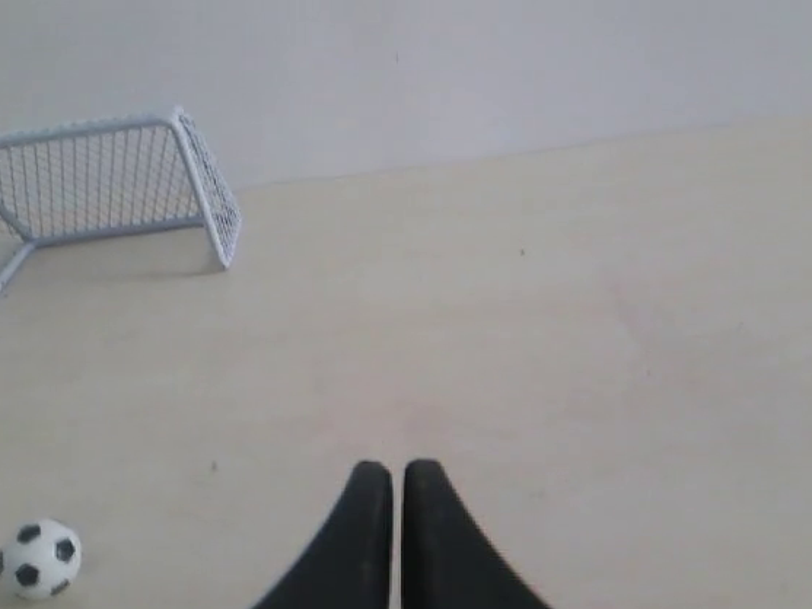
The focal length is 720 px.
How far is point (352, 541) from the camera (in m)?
0.088
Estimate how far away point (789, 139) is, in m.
0.624
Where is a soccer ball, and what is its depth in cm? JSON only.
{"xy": [41, 561], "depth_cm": 32.9}
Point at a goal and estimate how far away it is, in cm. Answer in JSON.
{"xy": [24, 193], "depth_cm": 63.4}
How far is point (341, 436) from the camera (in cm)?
40.5
